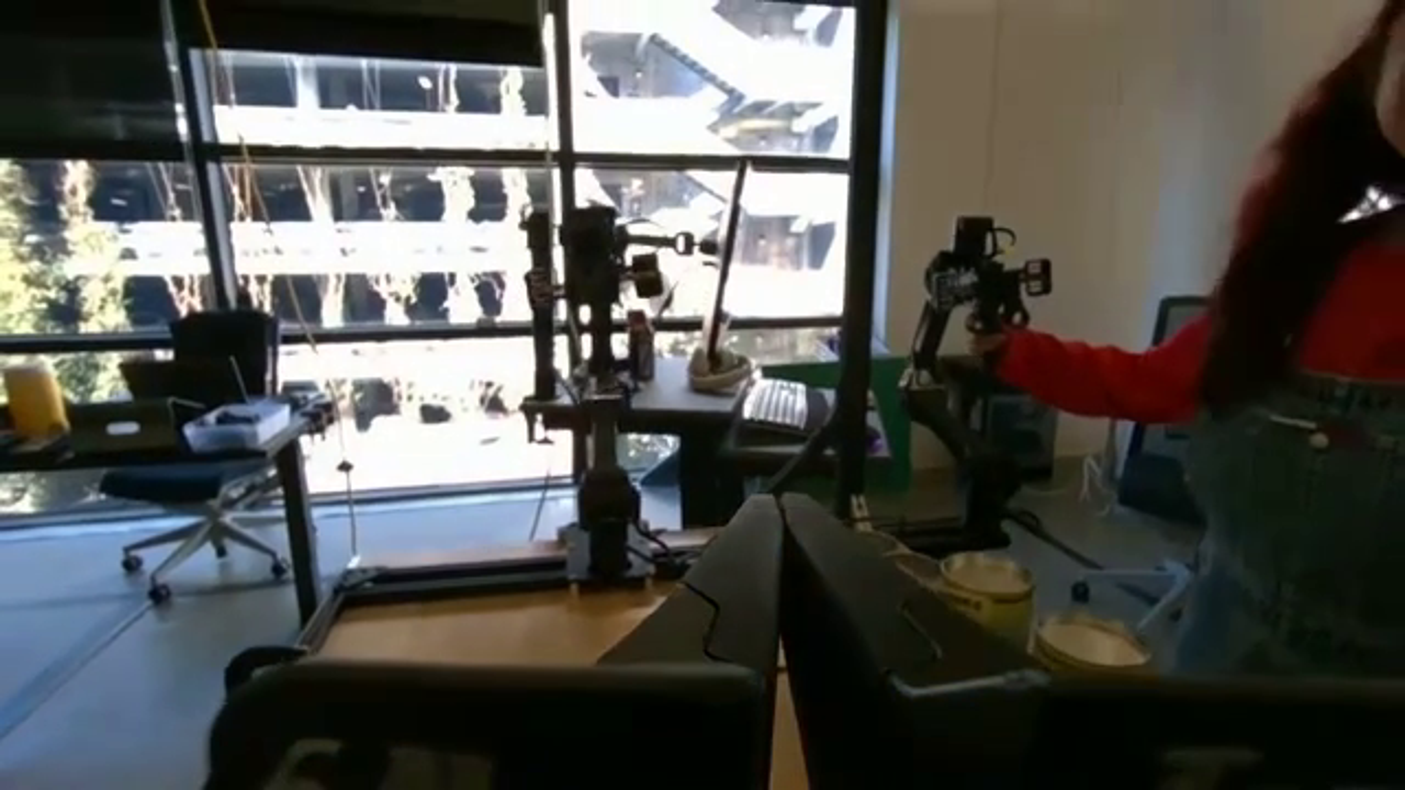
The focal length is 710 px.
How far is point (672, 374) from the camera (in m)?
1.74
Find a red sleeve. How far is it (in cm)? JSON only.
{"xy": [1094, 380], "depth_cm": 83.0}
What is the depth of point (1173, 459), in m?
2.07
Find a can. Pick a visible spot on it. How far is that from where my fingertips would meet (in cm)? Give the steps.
Where the fingertips would meet: at (774, 526), depth: about 11.0 cm
Can: at (1085, 646), depth: about 43.9 cm
Ahead = object depth - fingertip depth = 43.9 - 11.0 = 32.9 cm
Right of the fingertips: about 22.5 cm
Down from the fingertips: about 13.3 cm
Total distance = sqrt(ahead^2 + right^2 + down^2) = sqrt(32.9^2 + 22.5^2 + 13.3^2) = 42.0 cm
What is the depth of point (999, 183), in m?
3.38
